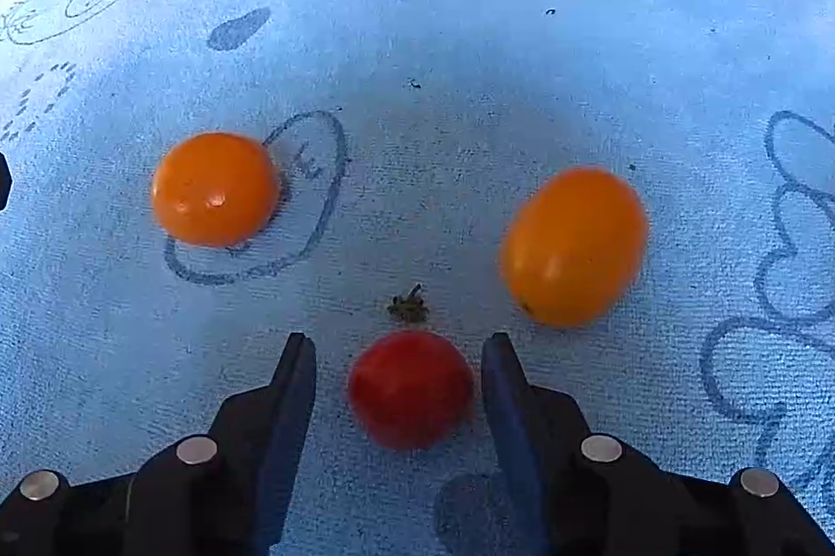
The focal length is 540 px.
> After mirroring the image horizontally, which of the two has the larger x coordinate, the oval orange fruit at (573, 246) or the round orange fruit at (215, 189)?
The round orange fruit
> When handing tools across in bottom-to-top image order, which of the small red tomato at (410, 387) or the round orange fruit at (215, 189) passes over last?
The round orange fruit
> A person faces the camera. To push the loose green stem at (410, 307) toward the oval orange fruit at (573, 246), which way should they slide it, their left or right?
Left
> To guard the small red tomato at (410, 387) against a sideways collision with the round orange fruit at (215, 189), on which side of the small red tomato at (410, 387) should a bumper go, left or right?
Left
